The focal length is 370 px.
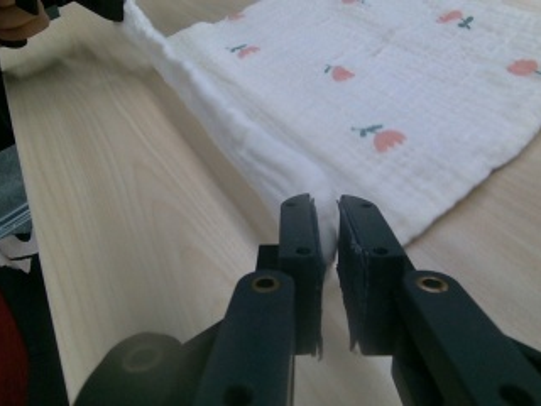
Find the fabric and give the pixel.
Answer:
(325, 222)

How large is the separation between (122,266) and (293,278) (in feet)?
0.472

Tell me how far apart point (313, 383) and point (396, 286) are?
0.268ft

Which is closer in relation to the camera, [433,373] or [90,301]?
[433,373]

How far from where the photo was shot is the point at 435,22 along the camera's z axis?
25.6cm

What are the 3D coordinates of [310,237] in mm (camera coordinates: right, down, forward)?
(9, 8, 83)

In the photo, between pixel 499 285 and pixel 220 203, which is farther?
pixel 220 203

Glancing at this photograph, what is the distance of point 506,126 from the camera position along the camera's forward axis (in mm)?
184

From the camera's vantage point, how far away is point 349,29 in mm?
278

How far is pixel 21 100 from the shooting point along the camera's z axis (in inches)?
13.51

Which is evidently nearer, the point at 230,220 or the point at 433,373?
the point at 433,373

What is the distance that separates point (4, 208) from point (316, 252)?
5.366 ft

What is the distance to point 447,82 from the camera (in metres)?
0.215

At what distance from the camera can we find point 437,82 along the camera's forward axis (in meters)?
0.217

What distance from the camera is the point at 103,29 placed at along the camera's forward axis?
404 millimetres

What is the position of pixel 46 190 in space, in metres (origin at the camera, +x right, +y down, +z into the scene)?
(-0.148, -0.008, 0.251)

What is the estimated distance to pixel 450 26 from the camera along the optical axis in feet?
0.815

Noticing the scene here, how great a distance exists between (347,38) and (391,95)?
0.260 feet
